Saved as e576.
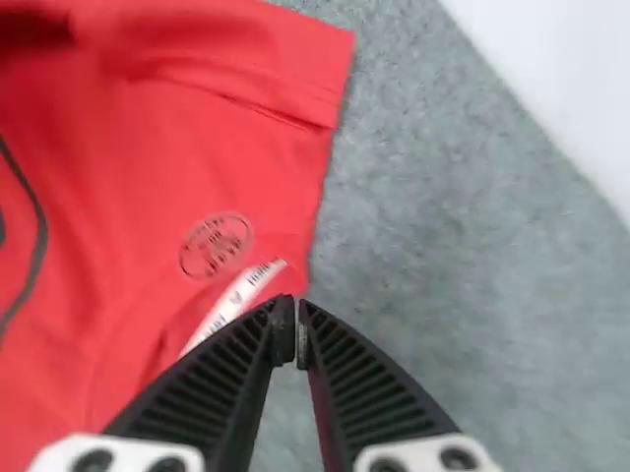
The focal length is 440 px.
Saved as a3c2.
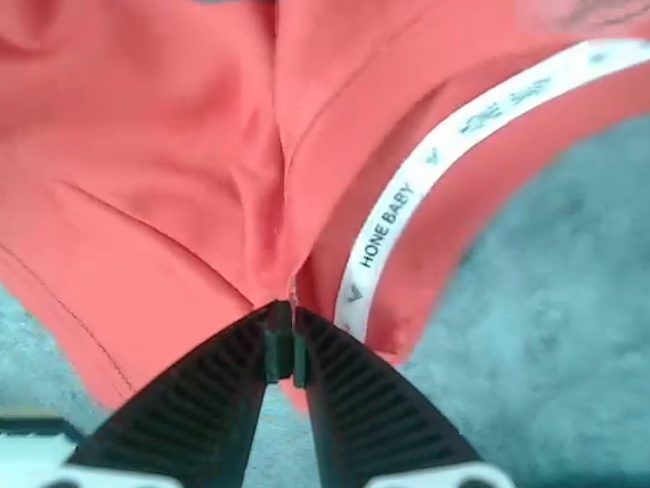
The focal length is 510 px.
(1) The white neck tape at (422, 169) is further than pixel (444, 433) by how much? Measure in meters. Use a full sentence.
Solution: Relative to the camera, the white neck tape at (422, 169) is deeper than pixel (444, 433) by 0.05 metres.
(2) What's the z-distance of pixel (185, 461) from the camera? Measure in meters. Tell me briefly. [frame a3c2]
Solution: From the lens, pixel (185, 461) is about 0.08 metres away.
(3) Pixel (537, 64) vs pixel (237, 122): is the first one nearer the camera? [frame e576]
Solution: No.
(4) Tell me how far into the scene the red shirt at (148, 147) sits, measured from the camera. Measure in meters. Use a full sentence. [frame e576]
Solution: Relative to the camera, the red shirt at (148, 147) sits at a depth of 0.19 metres.
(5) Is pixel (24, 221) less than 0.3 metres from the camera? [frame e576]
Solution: Yes.
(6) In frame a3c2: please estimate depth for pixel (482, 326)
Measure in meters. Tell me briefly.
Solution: The distance from the camera to pixel (482, 326) is 0.18 metres.
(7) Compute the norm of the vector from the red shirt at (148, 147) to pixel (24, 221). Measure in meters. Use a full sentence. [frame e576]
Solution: Measured in 3D, the distance from the red shirt at (148, 147) to pixel (24, 221) is 0.06 metres.
